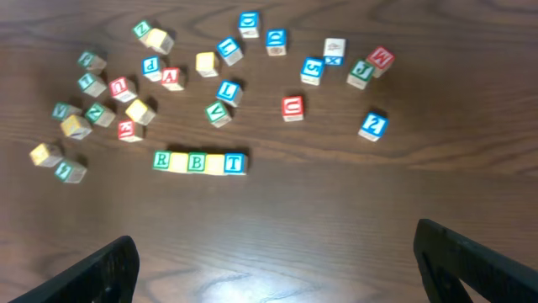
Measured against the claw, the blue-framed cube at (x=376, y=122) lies right.
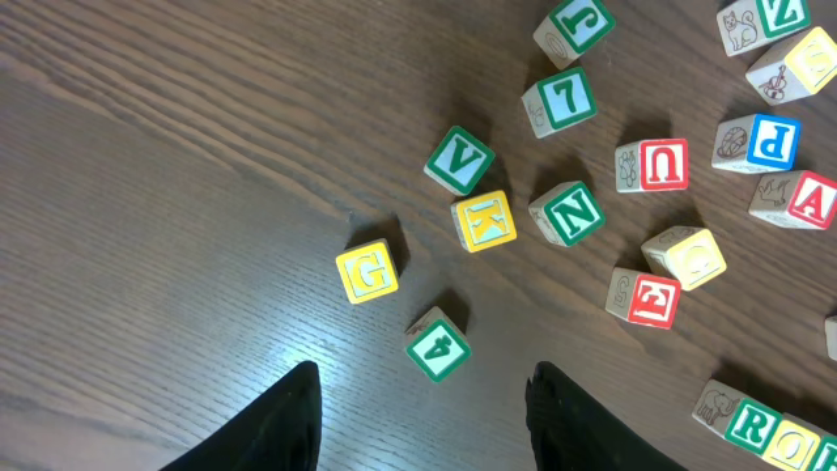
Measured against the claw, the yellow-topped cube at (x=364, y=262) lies left.
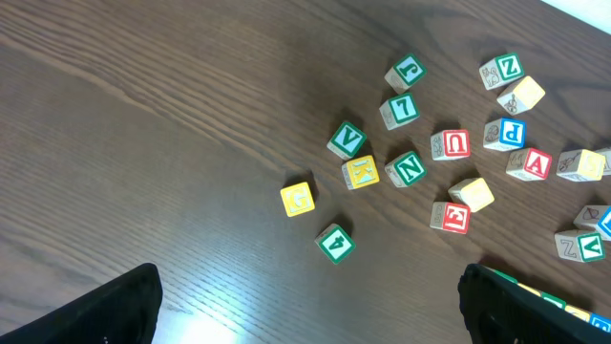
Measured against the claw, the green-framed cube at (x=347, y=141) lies right.
